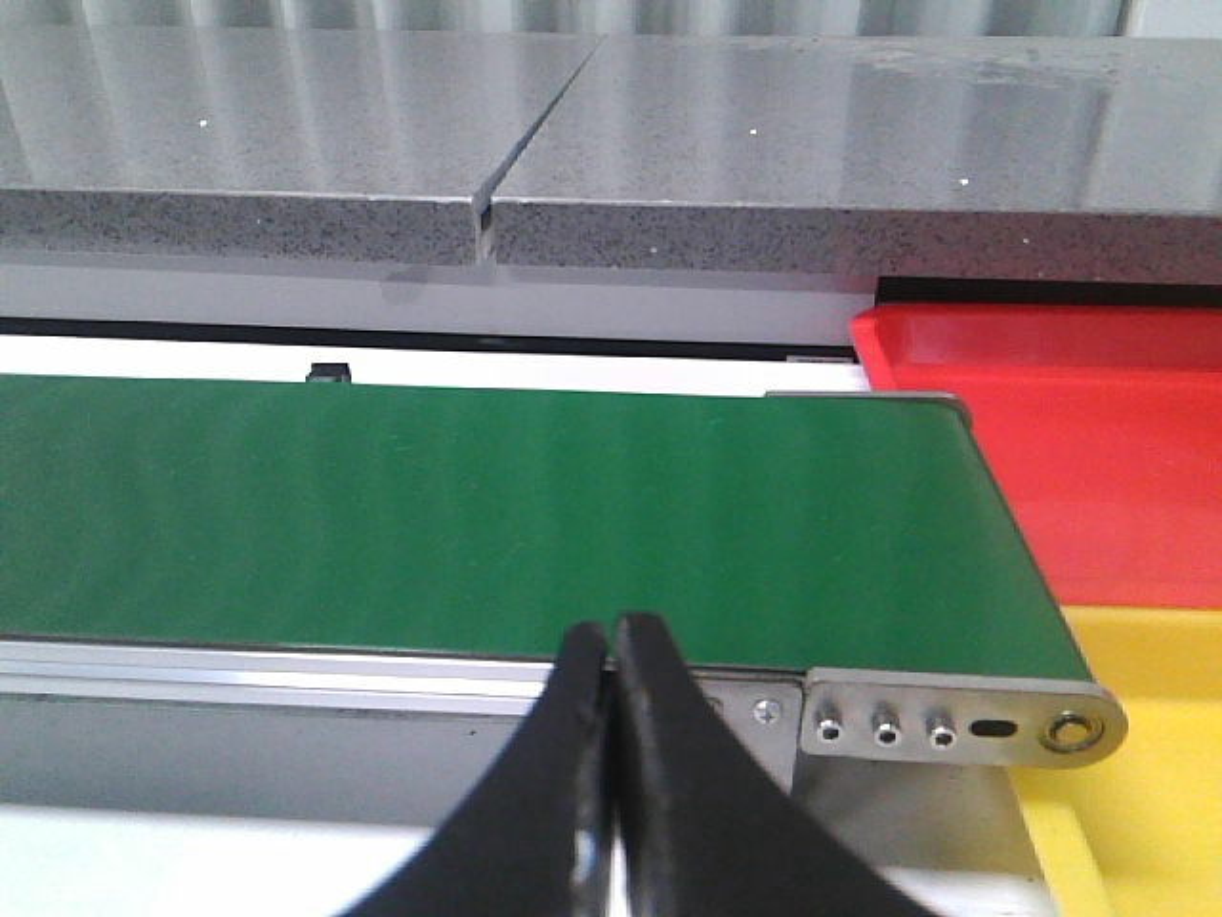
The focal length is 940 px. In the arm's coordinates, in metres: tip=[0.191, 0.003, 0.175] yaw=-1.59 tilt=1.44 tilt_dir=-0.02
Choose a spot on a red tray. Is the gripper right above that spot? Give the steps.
Red tray: at (1129, 449)
Spot straight below the gripper: below the picture
Offset right in the picture ≈ 0.255 m
Offset up in the picture ≈ 0.323 m
Picture right, in the arm's axes = (cos(yaw), sin(yaw)) = (cos(-1.59), sin(-1.59)) = (-0.019, -1.000)
Picture up, in the arm's axes = (-sin(yaw), cos(yaw)) = (1.000, -0.019)
Move = offset right × picture right + offset up × picture up = 0.255 × (-0.019, -1.000) + 0.323 × (1.000, -0.019) = (0.318, -0.261) m
Goal = tip + move = (0.191, 0.003) + (0.318, -0.261) = (0.509, -0.258) m
Distance to move = √(0.318² + (-0.261)²) = 0.411 m
Lined up (within 0.02 m)? 0.411 ≥ 0.02, so no
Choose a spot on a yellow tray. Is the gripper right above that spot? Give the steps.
Yellow tray: at (1146, 765)
Spot straight below the gripper: below the picture
Offset right in the picture ≈ 0.172 m
Offset up in the picture ≈ 0.131 m
Picture right, in the arm's axes = (cos(yaw), sin(yaw)) = (cos(-1.59), sin(-1.59)) = (-0.019, -1.000)
Picture up, in the arm's axes = (-sin(yaw), cos(yaw)) = (1.000, -0.019)
Move = offset right × picture right + offset up × picture up = 0.172 × (-0.019, -1.000) + 0.131 × (1.000, -0.019) = (0.128, -0.174) m
Goal = tip + move = (0.191, 0.003) + (0.128, -0.174) = (0.319, -0.171) m
Distance to move = √(0.128² + (-0.174)²) = 0.216 m
Lined up (within 0.02 m)? 0.216 ≥ 0.02, so no
